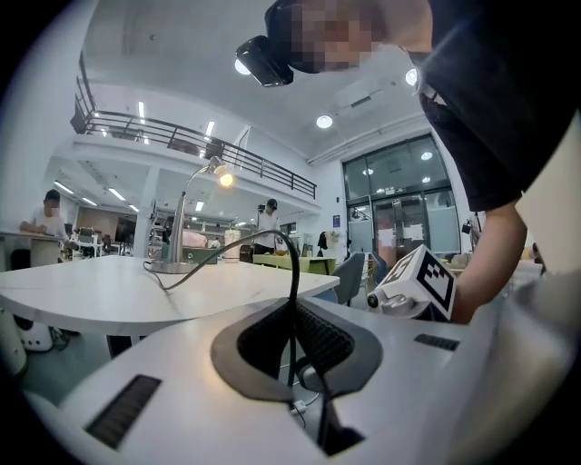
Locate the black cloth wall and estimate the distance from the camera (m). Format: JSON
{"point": null, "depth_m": null}
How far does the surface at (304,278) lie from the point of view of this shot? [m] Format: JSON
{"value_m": 0.37}
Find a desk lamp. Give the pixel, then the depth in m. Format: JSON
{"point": [178, 227], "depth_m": 0.36}
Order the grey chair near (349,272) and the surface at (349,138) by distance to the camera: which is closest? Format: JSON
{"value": "grey chair near (349,272)"}
